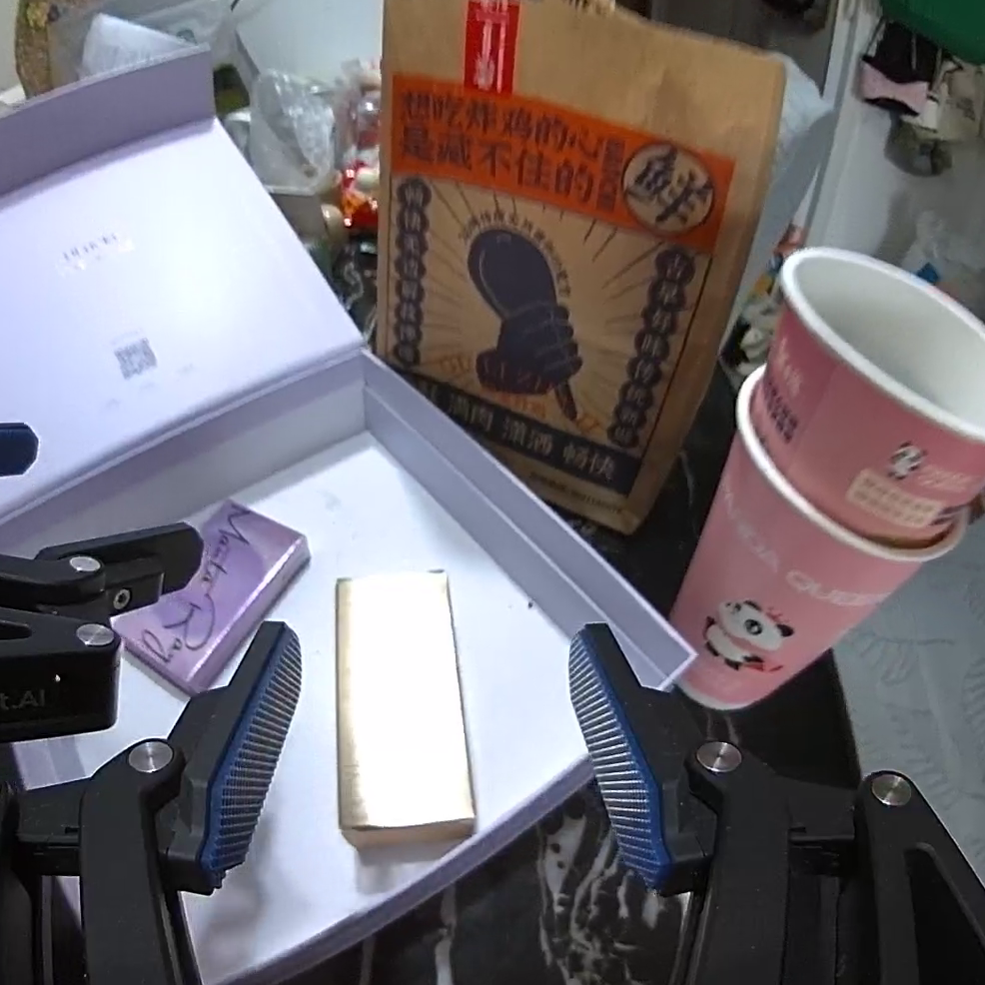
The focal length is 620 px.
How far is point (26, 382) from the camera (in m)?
0.25
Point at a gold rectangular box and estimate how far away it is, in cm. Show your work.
Location: (400, 707)
Edge pixels: (337, 713), (461, 703)
Size in the image = sqrt((461 - 337)^2 + (713 - 703)^2) = 124 px
True size: about 4.2 cm
Distance from the camera = focal length * true size / size in the image = 620 * 4.2 / 124 = 21.0 cm
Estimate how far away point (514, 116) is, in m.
0.20
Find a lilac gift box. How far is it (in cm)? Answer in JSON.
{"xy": [123, 293], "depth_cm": 28.4}
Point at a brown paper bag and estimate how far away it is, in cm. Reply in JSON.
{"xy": [577, 166], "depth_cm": 19.8}
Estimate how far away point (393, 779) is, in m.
0.18
